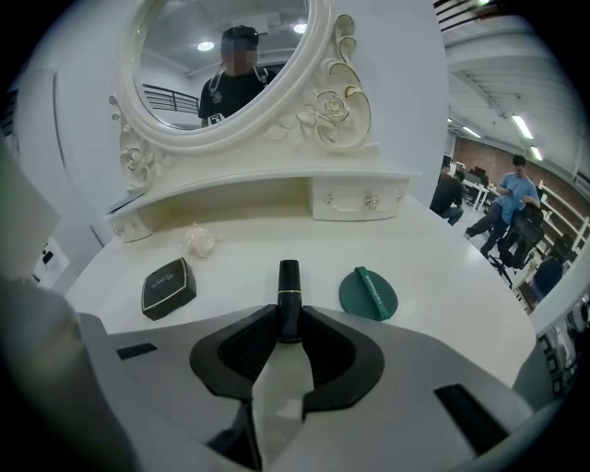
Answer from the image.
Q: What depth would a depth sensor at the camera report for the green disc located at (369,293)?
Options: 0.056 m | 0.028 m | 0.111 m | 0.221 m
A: 0.111 m
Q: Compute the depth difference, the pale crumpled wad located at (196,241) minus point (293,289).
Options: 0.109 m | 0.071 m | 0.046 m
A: 0.046 m
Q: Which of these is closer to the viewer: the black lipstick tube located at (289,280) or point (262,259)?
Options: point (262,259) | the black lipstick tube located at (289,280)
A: the black lipstick tube located at (289,280)
